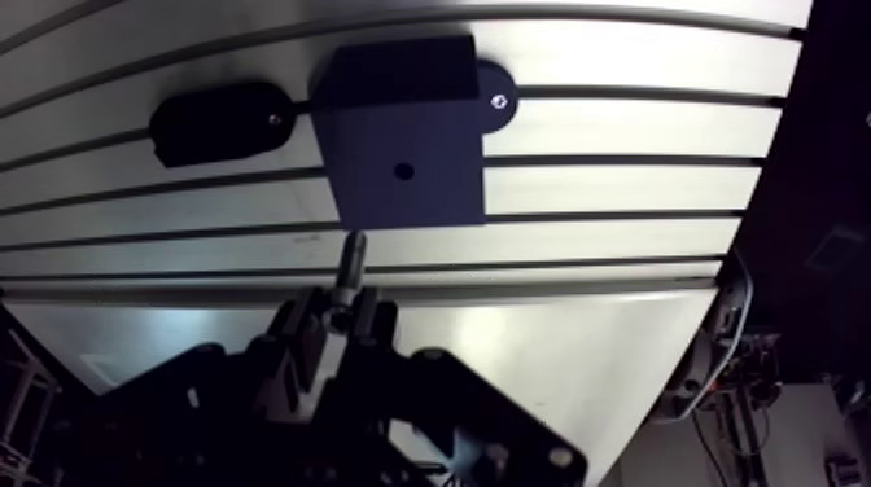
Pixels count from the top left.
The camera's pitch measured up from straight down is 46°.
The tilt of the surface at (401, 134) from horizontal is 0°.
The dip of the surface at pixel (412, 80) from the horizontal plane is 90°.
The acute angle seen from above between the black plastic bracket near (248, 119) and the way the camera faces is 86°.
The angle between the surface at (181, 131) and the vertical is 52°.
